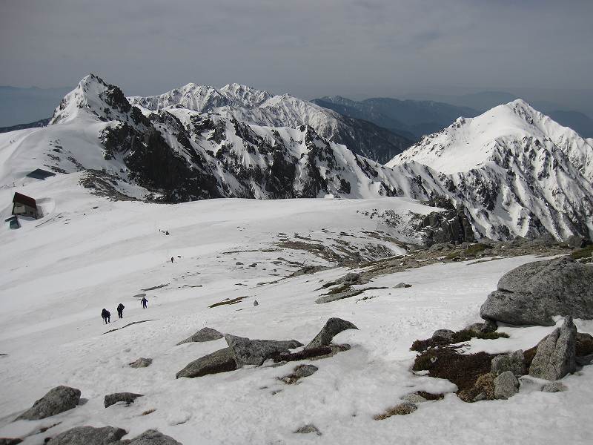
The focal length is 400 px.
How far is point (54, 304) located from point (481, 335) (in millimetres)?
42752

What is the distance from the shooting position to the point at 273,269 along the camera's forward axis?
171 ft

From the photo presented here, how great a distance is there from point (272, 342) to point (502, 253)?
27040mm

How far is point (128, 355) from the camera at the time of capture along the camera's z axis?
71.8 feet

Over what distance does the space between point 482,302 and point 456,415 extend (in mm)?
9636

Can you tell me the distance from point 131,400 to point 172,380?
2146mm

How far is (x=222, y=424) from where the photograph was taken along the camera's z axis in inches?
496

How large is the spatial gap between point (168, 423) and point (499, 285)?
48.0 feet

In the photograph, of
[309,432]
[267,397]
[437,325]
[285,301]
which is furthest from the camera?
[285,301]

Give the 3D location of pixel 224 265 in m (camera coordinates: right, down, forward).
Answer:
(-9.41, 5.65, 51.91)

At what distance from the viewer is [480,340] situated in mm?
15969

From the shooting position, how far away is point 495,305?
658 inches

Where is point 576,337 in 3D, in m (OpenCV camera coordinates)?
(9.40, 3.87, 13.39)

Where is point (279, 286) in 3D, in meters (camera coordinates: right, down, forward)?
(-1.65, 6.33, 39.34)

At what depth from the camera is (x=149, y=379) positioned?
18234mm

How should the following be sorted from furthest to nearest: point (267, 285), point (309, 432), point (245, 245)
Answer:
point (245, 245), point (267, 285), point (309, 432)

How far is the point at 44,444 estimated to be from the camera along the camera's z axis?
43.8 ft

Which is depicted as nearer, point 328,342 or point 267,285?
point 328,342

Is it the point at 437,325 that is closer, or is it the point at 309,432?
the point at 309,432

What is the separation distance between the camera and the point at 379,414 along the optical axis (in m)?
12.2

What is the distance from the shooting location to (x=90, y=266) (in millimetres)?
56156

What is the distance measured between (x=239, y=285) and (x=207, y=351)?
78.8ft

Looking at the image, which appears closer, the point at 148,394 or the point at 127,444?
the point at 127,444
